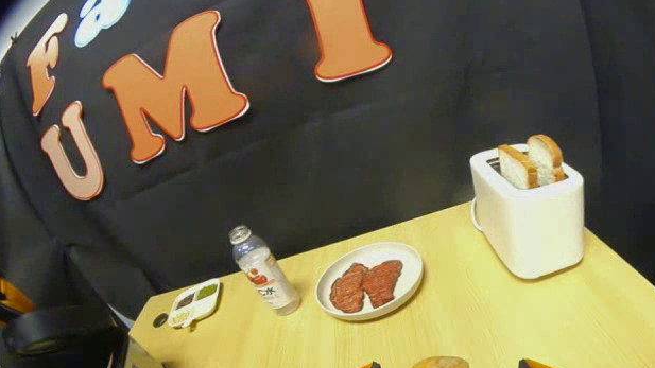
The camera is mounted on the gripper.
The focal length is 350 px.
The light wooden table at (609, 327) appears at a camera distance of 26.2 cm.
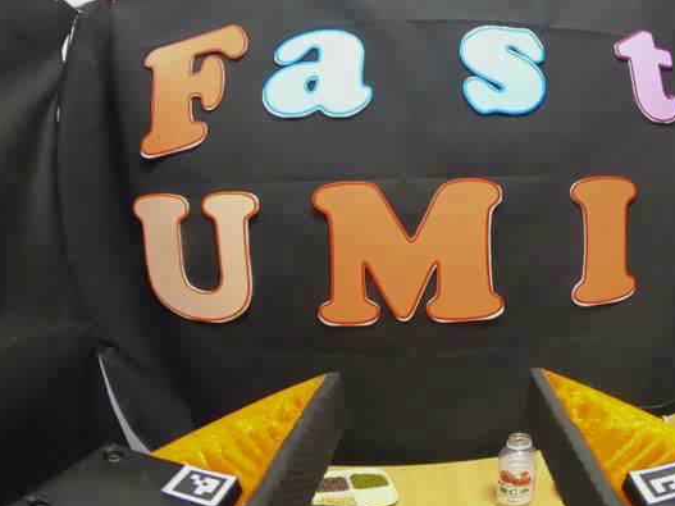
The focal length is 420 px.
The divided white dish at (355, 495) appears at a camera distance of 67.0 cm.
